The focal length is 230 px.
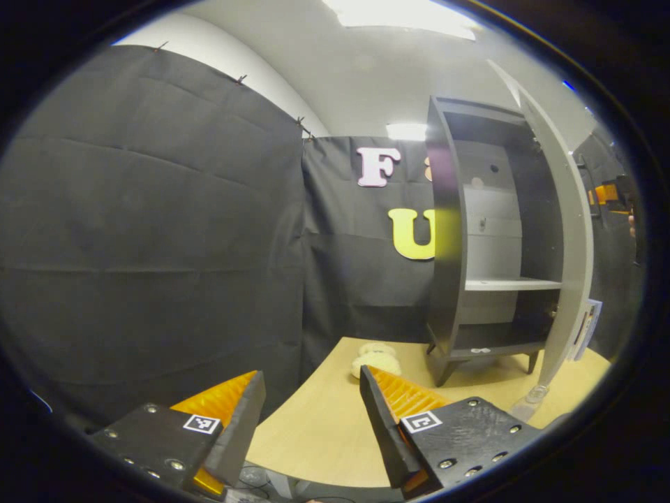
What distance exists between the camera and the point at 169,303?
50.4 centimetres

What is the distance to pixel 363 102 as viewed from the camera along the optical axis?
2330 millimetres

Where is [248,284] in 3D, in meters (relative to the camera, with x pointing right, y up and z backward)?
(-0.344, -0.153, -0.840)

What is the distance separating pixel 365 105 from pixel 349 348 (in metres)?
3.133

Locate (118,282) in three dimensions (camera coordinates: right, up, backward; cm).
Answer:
(-53.7, -9.0, -35.7)

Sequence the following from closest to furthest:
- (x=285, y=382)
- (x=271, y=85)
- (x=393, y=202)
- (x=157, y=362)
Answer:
(x=157, y=362), (x=285, y=382), (x=393, y=202), (x=271, y=85)

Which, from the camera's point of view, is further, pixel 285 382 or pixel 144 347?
pixel 285 382

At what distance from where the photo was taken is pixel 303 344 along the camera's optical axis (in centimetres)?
118.7

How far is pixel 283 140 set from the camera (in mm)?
1160

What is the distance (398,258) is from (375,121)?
9.097 ft

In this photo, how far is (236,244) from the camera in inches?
31.31

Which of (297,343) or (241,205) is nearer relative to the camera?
(241,205)

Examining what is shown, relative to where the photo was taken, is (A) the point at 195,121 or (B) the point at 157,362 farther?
(A) the point at 195,121

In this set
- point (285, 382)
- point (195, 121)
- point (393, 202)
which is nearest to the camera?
point (195, 121)

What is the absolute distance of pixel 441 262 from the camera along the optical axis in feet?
2.217

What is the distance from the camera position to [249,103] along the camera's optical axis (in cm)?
85.8

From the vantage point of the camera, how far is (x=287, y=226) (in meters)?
1.138

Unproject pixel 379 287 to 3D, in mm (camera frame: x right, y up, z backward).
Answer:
(234, -211, -1136)

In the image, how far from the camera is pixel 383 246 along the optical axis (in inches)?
45.79

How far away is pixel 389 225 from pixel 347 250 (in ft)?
1.009

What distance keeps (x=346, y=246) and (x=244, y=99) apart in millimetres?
1059

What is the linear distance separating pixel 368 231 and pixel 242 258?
0.731m

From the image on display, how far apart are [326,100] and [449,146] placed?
270.2 cm
